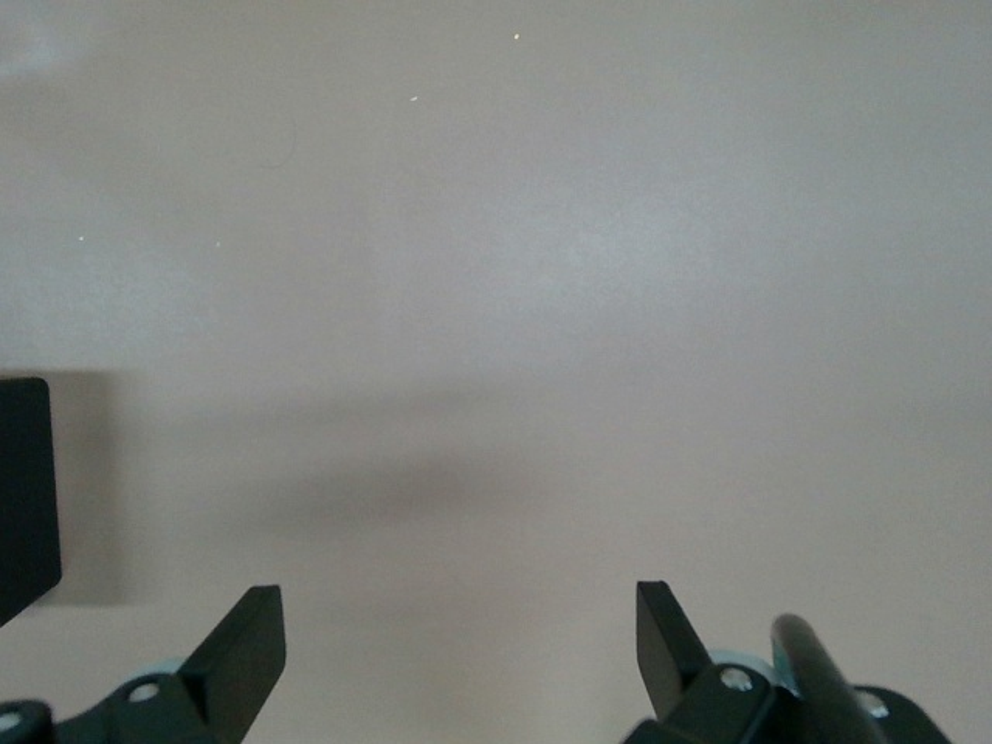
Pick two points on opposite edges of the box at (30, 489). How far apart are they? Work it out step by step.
Actual size ≈ 22.3 cm
Opposite edges: (30, 377), (30, 605)
Size in the image = 605 - 377 = 228 px
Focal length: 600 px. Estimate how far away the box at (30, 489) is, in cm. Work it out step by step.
Distance from the camera = focal length * actual size / size in the image = 600 * 22.3 / 228 = 58.7 cm
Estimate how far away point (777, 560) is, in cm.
61.9
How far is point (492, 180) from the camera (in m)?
0.584
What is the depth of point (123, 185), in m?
0.592
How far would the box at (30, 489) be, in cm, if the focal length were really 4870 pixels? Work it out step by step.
Distance from the camera = focal length * actual size / size in the image = 4870 * 22.3 / 228 = 476.3 cm
